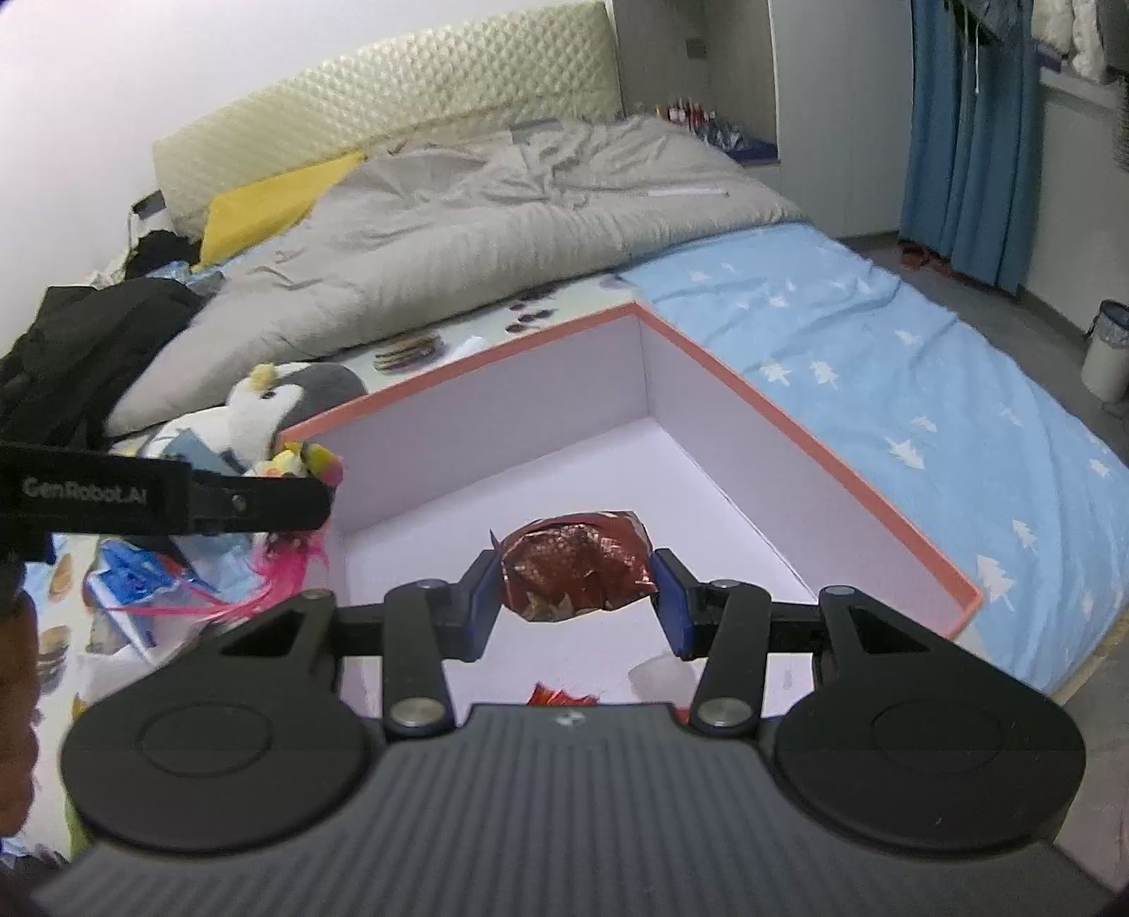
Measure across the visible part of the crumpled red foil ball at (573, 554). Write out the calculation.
True span ~ 2.8 cm
Edge pixels: (566, 515), (585, 614)
Span in pixels = sqrt((585 - 566)**2 + (614 - 515)**2) = 101 px
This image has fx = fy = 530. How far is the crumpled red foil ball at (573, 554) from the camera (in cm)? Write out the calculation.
Distance = focal length * true span / span in pixels = 530 * 2.8 / 101 = 14.7 cm
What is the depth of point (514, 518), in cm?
41.6
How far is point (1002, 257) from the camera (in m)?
1.480
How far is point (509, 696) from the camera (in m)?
0.300
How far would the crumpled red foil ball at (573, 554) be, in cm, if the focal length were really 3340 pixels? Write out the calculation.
Distance = focal length * true span / span in pixels = 3340 * 2.8 / 101 = 92.6 cm
